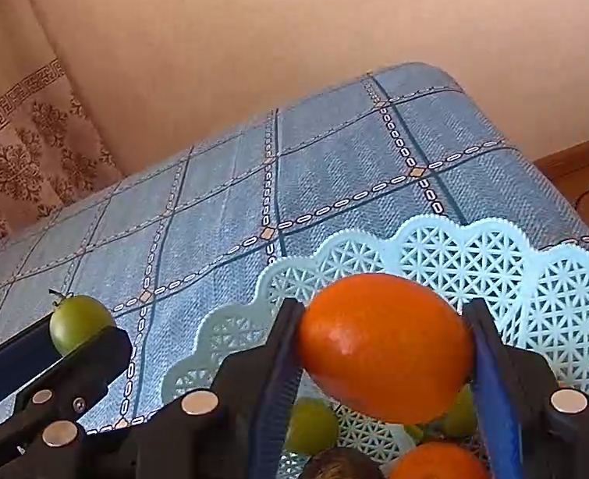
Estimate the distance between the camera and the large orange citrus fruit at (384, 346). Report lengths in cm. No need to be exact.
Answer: 10cm
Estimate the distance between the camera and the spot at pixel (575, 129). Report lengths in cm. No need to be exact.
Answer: 122cm
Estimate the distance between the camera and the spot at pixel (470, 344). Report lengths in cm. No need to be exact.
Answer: 10cm
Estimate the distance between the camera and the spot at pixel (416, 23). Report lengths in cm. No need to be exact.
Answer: 107cm
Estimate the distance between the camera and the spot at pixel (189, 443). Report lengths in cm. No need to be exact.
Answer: 7cm
